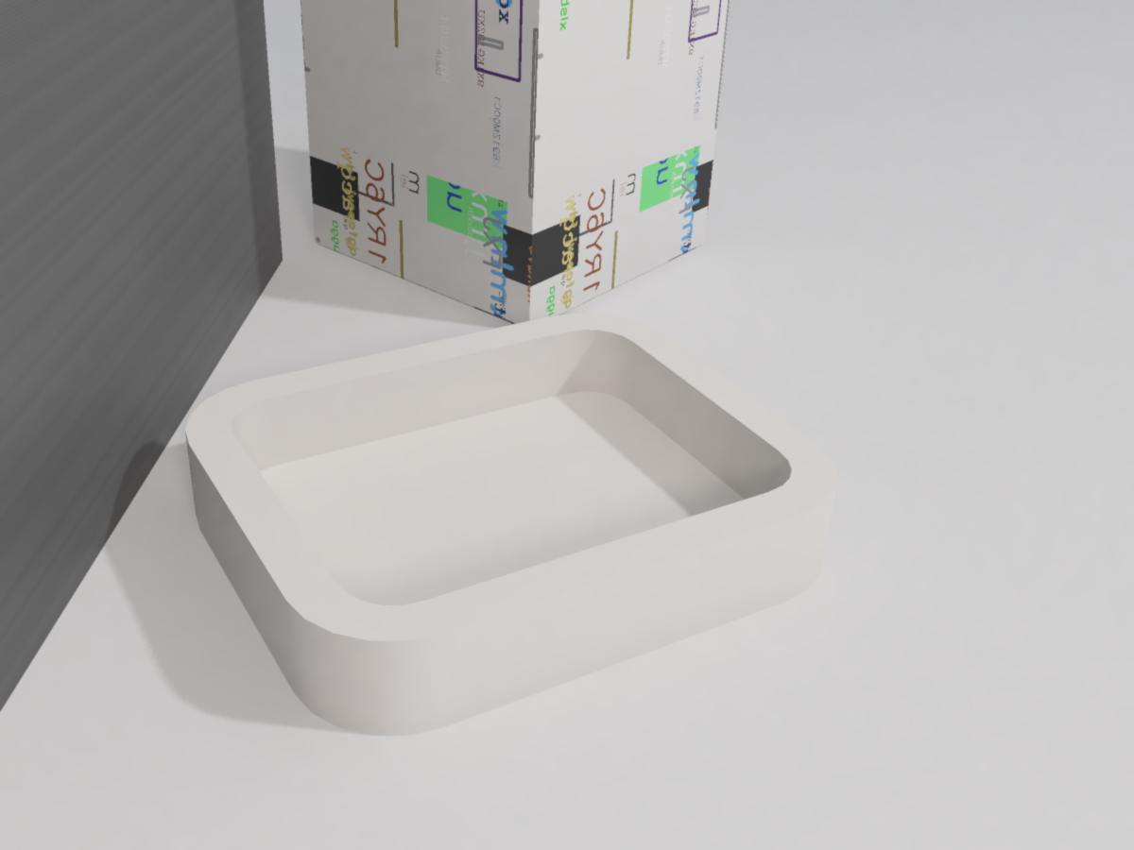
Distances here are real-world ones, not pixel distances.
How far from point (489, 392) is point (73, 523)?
0.261 feet

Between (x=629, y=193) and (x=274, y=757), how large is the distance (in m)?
0.166

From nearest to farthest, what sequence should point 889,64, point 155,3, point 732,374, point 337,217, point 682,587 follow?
point 682,587
point 155,3
point 732,374
point 337,217
point 889,64

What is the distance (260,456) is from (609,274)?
10.7 cm

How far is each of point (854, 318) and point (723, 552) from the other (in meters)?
0.122

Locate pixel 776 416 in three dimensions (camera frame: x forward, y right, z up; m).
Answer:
(0.220, 0.036, 0.001)

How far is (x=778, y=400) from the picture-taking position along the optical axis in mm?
259

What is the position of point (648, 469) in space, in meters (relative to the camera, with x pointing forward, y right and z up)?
(0.229, 0.015, -0.008)

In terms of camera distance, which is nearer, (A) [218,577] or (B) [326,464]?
(A) [218,577]

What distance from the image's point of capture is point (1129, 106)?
1.504 feet

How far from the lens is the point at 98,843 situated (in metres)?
0.156

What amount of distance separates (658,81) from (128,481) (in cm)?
14.5

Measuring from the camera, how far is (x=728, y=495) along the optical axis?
0.223 m

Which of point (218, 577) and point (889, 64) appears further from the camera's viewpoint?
point (889, 64)

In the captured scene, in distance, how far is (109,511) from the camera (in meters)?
0.208

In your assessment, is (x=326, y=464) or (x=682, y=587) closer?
(x=682, y=587)

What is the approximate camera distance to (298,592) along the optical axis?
0.567 feet

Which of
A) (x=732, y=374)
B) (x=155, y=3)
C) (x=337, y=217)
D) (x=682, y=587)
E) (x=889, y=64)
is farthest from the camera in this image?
(x=889, y=64)

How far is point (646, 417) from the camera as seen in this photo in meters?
0.244

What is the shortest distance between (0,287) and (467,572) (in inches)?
3.10

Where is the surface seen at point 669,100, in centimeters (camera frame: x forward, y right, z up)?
(29.2, 2.3, 7.4)

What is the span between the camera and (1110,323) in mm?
298

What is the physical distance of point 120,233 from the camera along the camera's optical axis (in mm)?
206
